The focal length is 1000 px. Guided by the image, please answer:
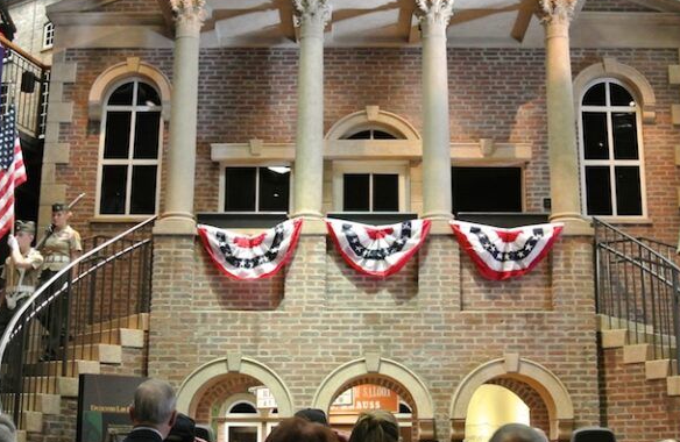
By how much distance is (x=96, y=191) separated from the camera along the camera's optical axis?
48.0ft

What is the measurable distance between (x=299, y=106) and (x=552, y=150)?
3.27 metres

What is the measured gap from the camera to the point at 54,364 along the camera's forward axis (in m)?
11.3

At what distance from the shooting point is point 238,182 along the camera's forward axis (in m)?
14.7

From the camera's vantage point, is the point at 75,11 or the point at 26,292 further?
the point at 75,11

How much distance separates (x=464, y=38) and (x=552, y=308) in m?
4.72

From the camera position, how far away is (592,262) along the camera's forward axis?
12.1m

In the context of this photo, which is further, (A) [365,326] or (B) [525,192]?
(B) [525,192]

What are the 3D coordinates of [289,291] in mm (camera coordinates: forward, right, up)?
(12001, -608, -846)

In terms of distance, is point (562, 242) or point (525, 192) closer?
point (562, 242)

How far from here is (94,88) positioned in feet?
48.9

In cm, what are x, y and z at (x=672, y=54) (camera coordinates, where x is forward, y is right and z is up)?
(1492, 498, 250)

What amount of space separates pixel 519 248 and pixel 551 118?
1.88m

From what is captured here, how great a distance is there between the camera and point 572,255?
39.5ft

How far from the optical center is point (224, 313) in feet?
39.0

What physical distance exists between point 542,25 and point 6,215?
7.32 meters

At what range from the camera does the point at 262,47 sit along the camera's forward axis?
14.9 metres

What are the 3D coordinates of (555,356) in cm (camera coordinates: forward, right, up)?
(1173, 255, -160)

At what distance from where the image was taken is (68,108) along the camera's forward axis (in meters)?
14.9

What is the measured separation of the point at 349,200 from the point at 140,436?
11.1 meters

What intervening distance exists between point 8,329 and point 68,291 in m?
1.15
